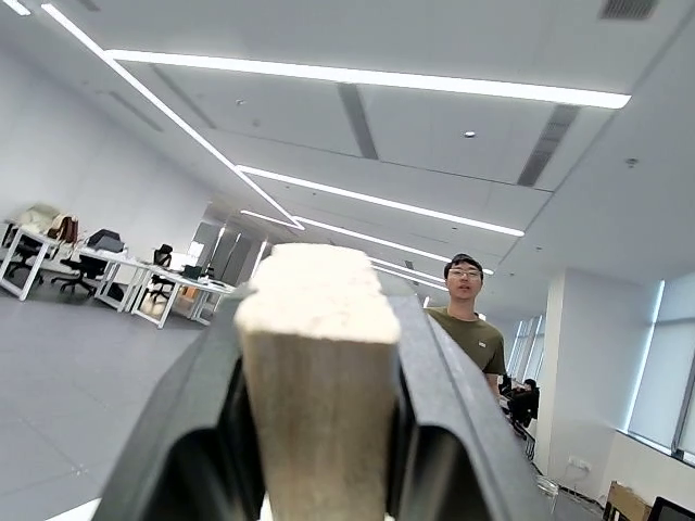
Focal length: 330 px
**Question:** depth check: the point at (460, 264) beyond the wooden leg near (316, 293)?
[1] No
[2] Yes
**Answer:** [2] Yes

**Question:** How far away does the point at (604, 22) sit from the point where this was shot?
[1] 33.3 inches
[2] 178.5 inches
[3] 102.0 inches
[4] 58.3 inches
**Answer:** [4] 58.3 inches

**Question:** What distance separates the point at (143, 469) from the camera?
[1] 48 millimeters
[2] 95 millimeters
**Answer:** [1] 48 millimeters

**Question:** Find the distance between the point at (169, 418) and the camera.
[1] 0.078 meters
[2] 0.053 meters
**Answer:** [2] 0.053 meters

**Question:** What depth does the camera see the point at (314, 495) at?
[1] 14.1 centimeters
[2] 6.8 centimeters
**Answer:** [2] 6.8 centimeters

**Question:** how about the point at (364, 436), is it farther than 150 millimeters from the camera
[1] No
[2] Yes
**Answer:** [1] No

